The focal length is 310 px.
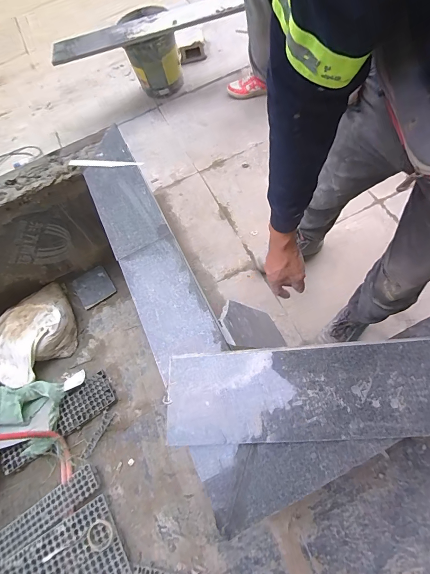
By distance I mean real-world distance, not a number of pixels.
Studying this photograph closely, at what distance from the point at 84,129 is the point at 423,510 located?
8.438ft

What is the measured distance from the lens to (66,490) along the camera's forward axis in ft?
3.999

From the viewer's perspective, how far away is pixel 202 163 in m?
1.664

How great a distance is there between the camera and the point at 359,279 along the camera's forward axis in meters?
1.202

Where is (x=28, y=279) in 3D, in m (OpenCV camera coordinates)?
(-0.876, -0.036, 1.517)

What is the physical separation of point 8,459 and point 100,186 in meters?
1.143

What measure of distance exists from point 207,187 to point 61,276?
0.869 meters

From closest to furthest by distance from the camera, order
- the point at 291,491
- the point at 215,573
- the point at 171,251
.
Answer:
the point at 291,491
the point at 171,251
the point at 215,573

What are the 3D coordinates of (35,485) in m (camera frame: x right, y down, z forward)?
(-0.770, 0.854, 1.370)

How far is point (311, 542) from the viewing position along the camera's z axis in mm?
1041

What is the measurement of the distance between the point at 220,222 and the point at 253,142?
1.781 ft

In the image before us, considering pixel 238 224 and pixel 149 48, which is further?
pixel 149 48

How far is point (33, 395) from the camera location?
1.359 meters

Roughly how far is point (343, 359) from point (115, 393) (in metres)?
1.046

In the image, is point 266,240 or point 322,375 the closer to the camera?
point 322,375

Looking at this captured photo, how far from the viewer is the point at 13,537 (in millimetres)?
1179

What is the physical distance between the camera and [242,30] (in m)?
2.167

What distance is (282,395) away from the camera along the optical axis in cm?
67.1

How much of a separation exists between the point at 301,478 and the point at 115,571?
35.94 inches

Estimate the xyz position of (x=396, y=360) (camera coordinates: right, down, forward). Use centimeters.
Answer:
(39.6, 16.0, 66.3)

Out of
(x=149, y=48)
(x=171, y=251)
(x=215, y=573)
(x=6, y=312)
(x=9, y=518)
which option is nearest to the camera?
(x=171, y=251)

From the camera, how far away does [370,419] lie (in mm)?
620

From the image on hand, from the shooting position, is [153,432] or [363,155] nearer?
[363,155]
